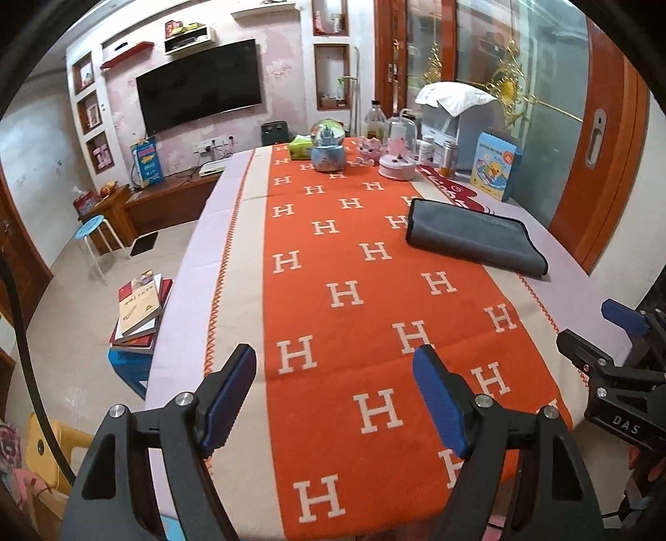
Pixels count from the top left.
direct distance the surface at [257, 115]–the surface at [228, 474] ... 239.2 cm
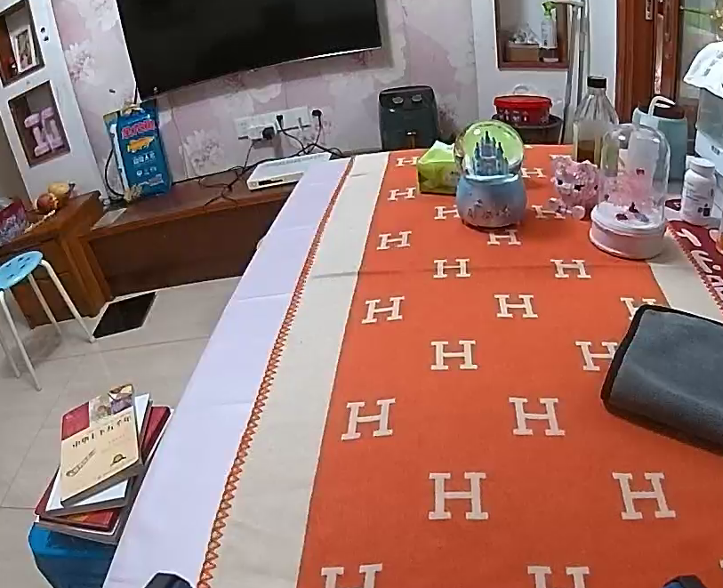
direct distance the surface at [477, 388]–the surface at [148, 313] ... 210.8 cm
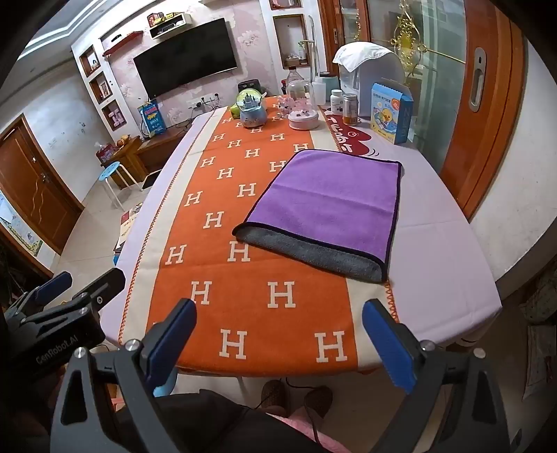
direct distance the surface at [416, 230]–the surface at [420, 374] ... 38.8 cm
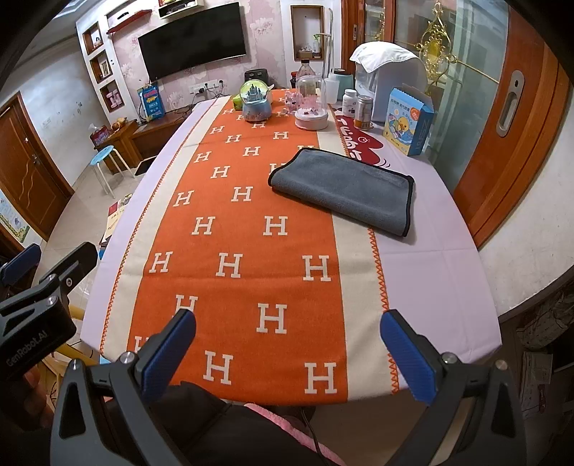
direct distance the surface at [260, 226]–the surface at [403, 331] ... 35.7 cm
